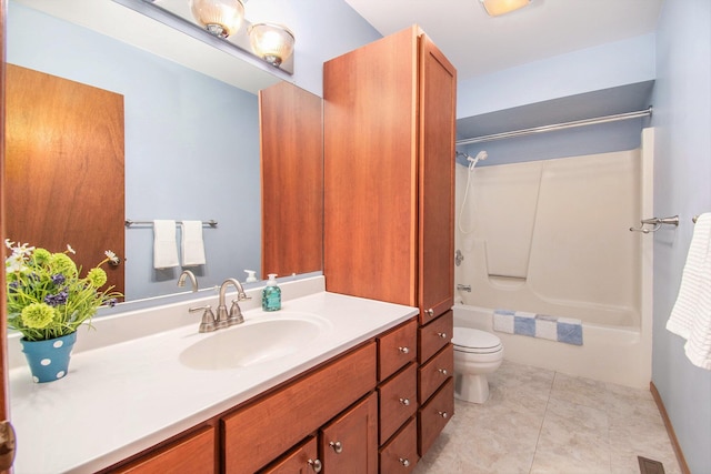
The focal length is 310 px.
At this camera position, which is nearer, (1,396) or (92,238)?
(1,396)

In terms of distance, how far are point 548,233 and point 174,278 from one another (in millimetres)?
3133

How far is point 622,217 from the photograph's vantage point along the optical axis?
2672 millimetres

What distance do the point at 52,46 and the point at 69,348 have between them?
31.5 inches

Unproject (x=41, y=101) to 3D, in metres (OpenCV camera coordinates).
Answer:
(-0.83, -0.36, 0.82)

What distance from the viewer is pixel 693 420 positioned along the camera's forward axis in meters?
1.32

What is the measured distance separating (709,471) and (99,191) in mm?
2309

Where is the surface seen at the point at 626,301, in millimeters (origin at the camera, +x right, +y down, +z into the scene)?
(2321, 553, 2660)

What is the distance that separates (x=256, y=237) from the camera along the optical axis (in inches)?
53.4

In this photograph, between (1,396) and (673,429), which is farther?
(673,429)

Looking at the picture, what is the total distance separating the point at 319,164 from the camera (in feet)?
5.34

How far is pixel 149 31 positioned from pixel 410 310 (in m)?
1.37

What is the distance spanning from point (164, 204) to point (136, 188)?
10 centimetres

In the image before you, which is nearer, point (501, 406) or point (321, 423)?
point (321, 423)

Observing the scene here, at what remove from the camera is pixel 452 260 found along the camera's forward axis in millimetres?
1684

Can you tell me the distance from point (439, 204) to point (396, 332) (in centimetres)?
67

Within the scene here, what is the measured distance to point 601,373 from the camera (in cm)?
226

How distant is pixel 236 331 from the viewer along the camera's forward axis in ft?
3.53

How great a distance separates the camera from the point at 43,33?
825 mm

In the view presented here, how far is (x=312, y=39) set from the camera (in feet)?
5.24

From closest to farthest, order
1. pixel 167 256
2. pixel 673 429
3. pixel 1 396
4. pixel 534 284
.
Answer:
1. pixel 1 396
2. pixel 167 256
3. pixel 673 429
4. pixel 534 284

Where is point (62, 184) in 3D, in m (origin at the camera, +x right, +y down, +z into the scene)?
(-0.81, -0.14, 0.85)

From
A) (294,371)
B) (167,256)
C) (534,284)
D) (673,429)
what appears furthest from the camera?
(534,284)
